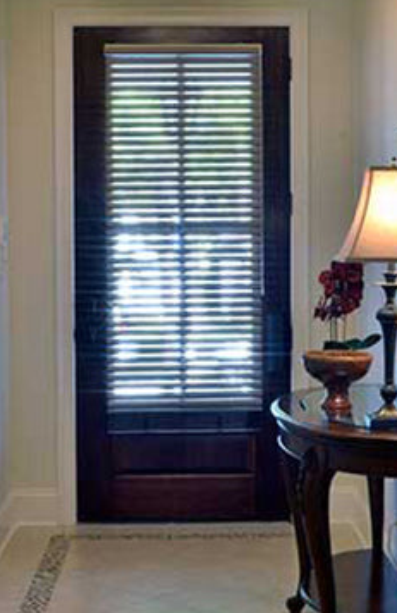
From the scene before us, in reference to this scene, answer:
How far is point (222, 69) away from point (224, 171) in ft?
1.60

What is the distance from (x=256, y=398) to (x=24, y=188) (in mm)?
1508

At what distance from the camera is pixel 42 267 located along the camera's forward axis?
5253 mm

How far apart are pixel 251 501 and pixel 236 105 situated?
6.29ft

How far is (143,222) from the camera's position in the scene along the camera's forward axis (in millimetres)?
5221

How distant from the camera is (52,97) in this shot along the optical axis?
520 cm

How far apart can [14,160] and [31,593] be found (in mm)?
2034

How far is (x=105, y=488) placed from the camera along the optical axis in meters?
5.33

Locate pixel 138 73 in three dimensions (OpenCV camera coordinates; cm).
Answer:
(-29, -112, 519)

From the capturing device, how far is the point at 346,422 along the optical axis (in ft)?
11.0

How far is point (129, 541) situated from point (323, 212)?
5.93ft

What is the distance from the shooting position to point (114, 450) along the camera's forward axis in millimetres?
5311

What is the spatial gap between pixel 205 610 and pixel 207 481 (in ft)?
4.05

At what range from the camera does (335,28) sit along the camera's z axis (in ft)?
17.1

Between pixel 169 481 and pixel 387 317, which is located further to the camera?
pixel 169 481

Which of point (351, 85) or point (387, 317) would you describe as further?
point (351, 85)

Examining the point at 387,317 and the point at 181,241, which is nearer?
the point at 387,317

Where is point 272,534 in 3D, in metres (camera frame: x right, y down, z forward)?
(0.35, 1.07, 5.17)

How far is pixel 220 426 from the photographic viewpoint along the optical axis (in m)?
5.31

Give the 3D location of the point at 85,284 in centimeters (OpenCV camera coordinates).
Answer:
(-55, -10, 525)

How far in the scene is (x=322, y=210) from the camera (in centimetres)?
528
